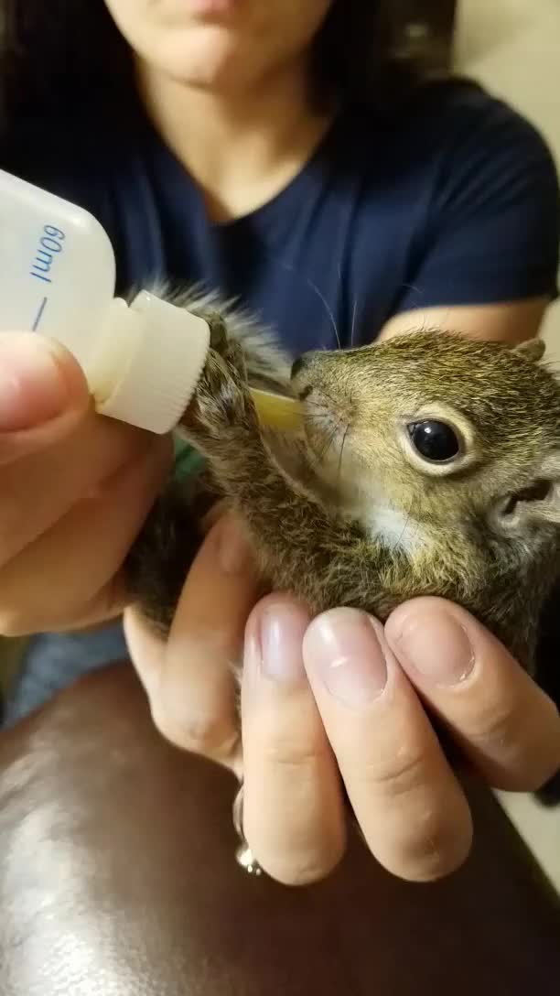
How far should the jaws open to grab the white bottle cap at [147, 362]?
2.2 cm.
